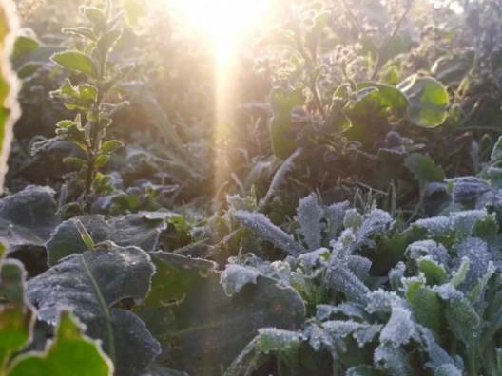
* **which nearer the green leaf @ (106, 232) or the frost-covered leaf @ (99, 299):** the frost-covered leaf
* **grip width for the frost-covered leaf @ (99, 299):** 6.3 centimeters
